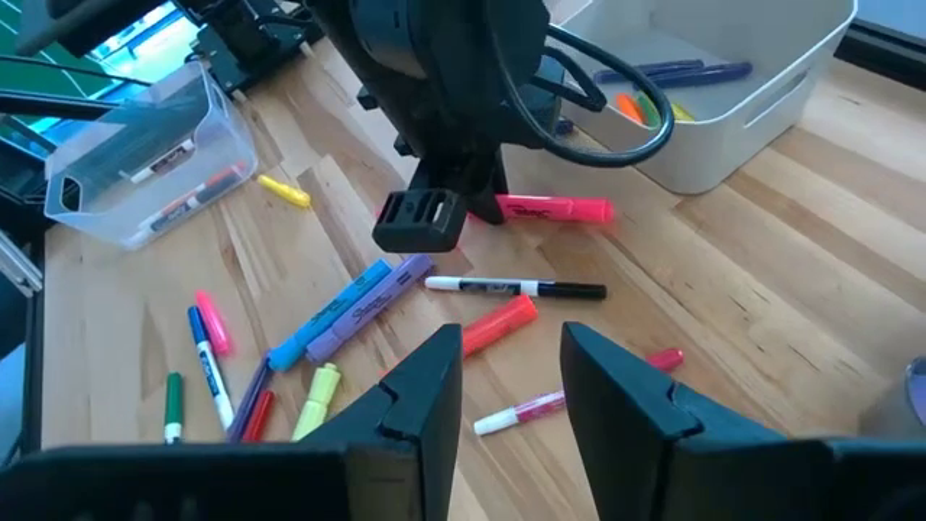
**To hold on to the white marker located at (210, 368) with a single half-width crop, which side should I cut away, left or right?**
right

**Is the gripper's horizontal pixel coordinate smaller or larger than the white marker located at (210, 368)'s, when x is measured from the left edge of the camera image?**
larger

